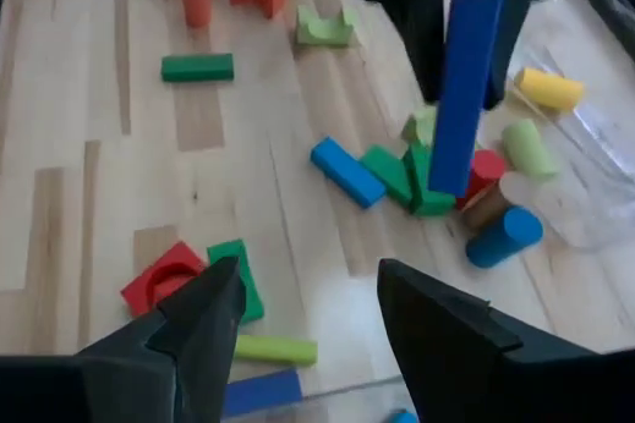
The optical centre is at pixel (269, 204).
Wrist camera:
### Hey, could you tell me where the yellow cylinder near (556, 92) sits relative to the gripper camera? Give me x, y, z in mm, with the axes defined as x right, y up, z backward.
(289, 117, -402)

### What is the position of the green bar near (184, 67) in mm, measured from the camera along the axes x right, y up, z backward?
(-94, 143, -407)

